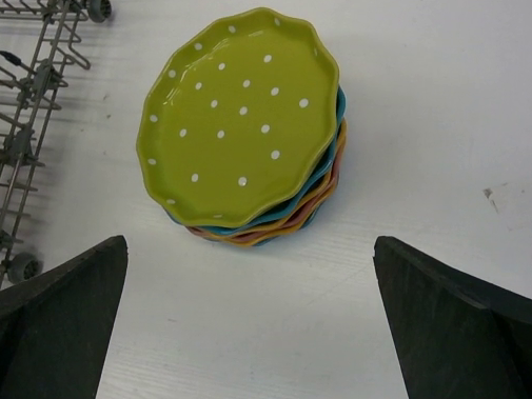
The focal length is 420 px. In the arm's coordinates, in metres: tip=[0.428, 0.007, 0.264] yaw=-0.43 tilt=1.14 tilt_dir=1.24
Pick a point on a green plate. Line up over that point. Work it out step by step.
Green plate: at (244, 122)
Spot straight below the gripper: (306, 284)
Error right in the picture ≈ -0.041 m
Error up in the picture ≈ 0.132 m
Picture right, in the arm's axes = (cos(yaw), sin(yaw)) = (cos(-0.43), sin(-0.43)) = (0.909, -0.417)
Picture up, in the arm's axes = (-sin(yaw), cos(yaw)) = (0.417, 0.909)
Move = error right · picture right + error up · picture up = -0.041 · (0.909, -0.417) + 0.132 · (0.417, 0.909) = (0.018, 0.137) m
New position = tip + move = (0.428, 0.007) + (0.018, 0.137) = (0.446, 0.144) m
Length of the move = √(0.018² + 0.137²) = 0.138 m
Lined up to begin with (within 0.02 m)? 0.138 ≥ 0.02, so no
